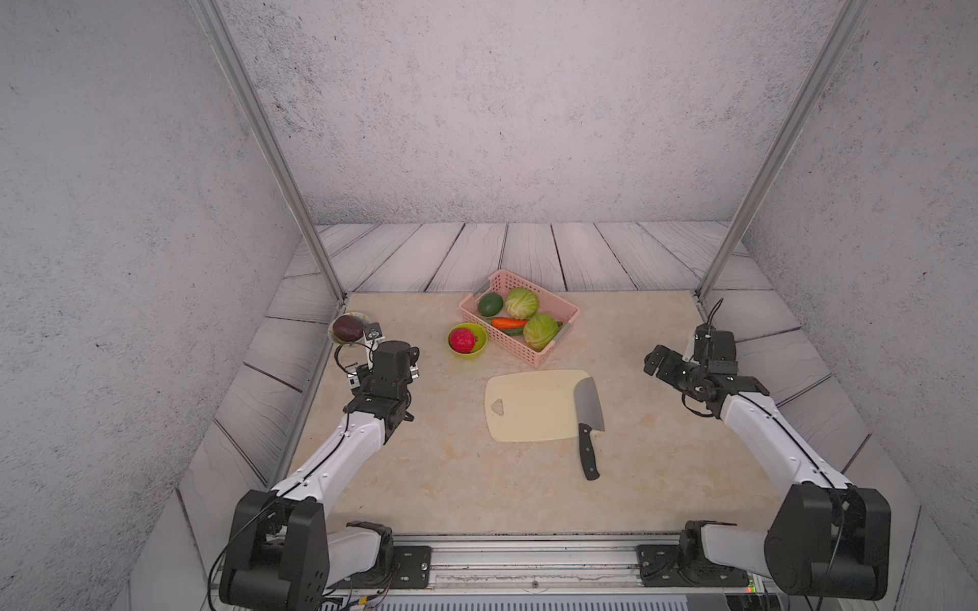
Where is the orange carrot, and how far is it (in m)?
(498, 323), 1.112 m
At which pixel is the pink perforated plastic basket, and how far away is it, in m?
(514, 349), 1.049 m
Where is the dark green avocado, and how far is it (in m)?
(490, 305), 1.145 m
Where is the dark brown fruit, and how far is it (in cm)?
(347, 328), 106.5 cm
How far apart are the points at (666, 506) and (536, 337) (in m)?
0.486
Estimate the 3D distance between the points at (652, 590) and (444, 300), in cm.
89.9
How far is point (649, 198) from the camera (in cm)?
102.5
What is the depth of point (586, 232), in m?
1.095
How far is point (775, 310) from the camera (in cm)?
95.0
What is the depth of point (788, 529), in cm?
42.8
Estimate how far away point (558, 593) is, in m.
0.721
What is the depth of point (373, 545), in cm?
63.2
